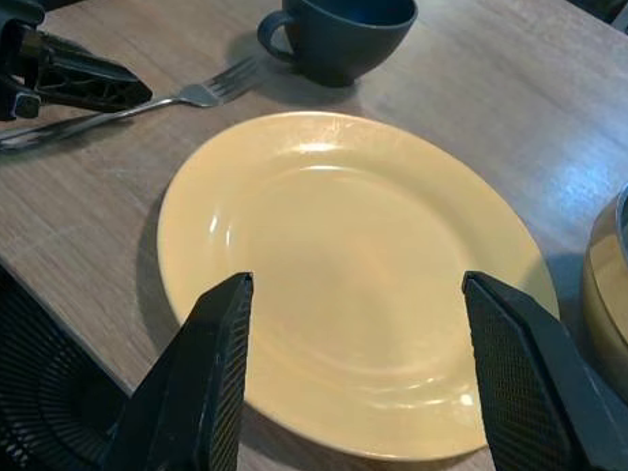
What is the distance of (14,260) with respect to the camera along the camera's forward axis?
0.243 metres

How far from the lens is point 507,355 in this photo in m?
0.086

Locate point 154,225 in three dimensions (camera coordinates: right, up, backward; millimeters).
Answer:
(-80, 5, -273)

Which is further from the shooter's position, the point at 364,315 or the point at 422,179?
the point at 422,179

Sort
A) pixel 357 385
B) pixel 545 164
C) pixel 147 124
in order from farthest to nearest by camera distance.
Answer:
pixel 545 164 > pixel 147 124 > pixel 357 385

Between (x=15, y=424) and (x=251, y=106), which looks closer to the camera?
(x=251, y=106)

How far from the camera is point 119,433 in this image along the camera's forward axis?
69 mm

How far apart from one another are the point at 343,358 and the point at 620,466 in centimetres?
18.7

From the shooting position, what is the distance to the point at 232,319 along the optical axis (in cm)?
8.8

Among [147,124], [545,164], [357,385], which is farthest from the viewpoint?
[545,164]

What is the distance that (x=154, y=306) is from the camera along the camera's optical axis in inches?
9.70

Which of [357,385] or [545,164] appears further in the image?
[545,164]

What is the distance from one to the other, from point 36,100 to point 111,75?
48 millimetres

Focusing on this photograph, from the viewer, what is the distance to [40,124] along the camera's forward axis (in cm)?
30.2

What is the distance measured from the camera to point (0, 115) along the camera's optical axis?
262 millimetres

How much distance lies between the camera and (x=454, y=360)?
260 millimetres

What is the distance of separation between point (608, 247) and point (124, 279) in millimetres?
226

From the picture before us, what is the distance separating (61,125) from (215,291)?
0.809 feet

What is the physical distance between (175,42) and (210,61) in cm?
3.0

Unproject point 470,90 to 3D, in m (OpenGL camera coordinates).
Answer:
(0.127, 0.118, -0.449)

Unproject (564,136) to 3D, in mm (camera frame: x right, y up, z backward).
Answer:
(199, 79, -442)

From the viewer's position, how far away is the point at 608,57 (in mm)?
578

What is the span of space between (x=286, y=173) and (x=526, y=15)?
423mm
